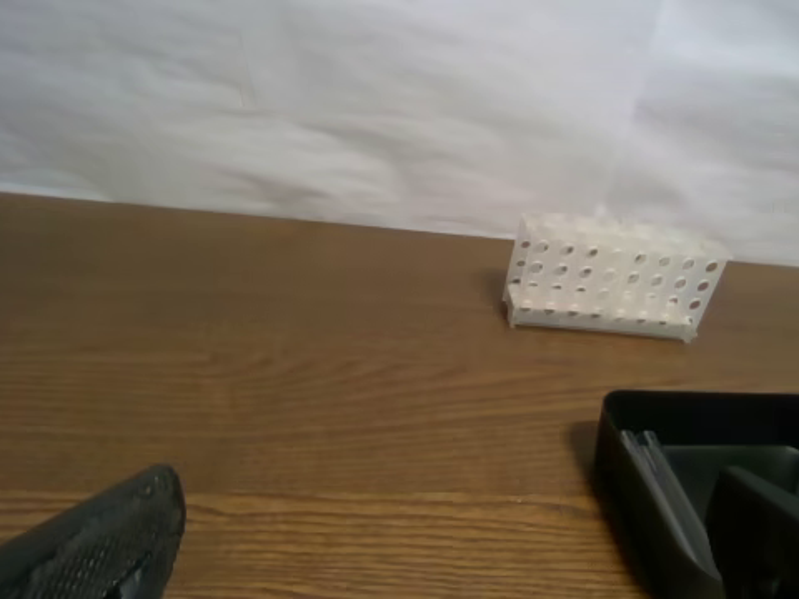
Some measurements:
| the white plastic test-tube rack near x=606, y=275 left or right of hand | right |
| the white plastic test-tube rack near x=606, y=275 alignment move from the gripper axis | 4.9 inches right; 4.9 inches down |
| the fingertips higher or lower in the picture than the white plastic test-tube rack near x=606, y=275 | lower |
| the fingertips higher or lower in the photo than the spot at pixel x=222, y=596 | higher |
